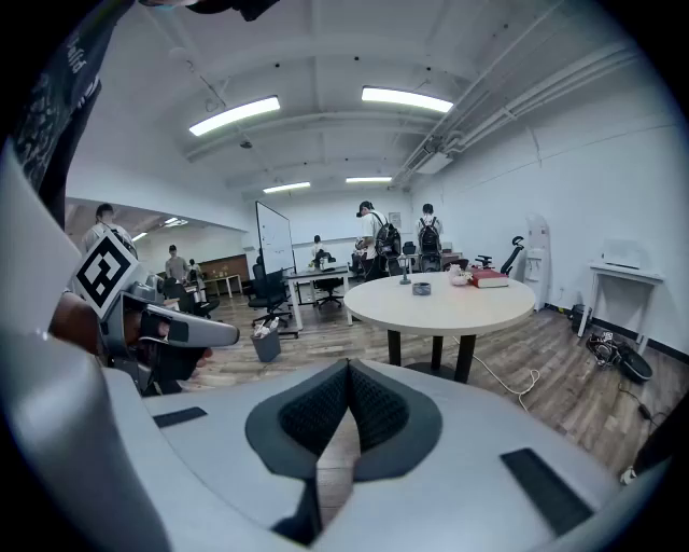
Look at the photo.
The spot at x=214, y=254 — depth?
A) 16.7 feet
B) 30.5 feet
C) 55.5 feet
A
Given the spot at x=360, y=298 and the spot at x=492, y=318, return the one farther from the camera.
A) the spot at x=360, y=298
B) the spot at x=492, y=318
A
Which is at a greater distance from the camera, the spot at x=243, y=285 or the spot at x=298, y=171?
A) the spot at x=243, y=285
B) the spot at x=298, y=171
A
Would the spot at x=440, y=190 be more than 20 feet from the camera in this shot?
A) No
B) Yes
A
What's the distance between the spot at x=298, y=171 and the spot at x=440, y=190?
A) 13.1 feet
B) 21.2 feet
A
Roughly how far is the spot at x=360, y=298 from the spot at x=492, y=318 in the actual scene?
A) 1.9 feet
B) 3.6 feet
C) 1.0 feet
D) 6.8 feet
A
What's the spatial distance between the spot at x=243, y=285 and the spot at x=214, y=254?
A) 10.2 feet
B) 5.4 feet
B
